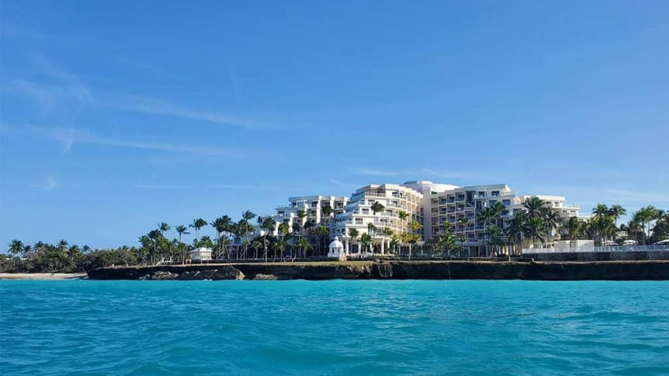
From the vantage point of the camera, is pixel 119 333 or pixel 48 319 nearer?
pixel 119 333

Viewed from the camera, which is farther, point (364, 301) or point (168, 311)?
point (364, 301)

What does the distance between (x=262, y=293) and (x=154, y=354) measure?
119 feet

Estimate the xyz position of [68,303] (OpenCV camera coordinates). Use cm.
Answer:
(-2122, 921, 4150)

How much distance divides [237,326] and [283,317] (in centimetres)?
434

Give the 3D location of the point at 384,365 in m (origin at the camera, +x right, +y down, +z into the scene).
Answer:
(1.61, 5.72, 16.69)

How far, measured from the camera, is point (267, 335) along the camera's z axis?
908 inches

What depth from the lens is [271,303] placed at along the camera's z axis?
134ft

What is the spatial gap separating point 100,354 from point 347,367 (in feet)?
30.3

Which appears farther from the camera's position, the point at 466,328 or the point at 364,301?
the point at 364,301

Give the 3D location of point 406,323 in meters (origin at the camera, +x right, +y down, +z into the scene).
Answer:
(3.74, 7.03, 26.94)

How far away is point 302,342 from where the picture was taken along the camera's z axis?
69.7ft

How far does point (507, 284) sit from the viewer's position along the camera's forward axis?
225 ft

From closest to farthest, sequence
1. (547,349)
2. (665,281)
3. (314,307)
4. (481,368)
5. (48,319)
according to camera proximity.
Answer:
(481,368) < (547,349) < (48,319) < (314,307) < (665,281)

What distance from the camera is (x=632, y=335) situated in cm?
2188

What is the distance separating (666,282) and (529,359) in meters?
62.6

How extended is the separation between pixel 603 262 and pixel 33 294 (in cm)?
7415

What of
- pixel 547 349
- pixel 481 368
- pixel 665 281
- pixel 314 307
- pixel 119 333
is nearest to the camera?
pixel 481 368

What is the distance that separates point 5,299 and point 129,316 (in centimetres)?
2102

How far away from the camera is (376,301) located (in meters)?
41.3

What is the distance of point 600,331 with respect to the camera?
23.3m

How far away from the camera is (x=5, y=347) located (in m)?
20.2

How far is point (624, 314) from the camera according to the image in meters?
29.0
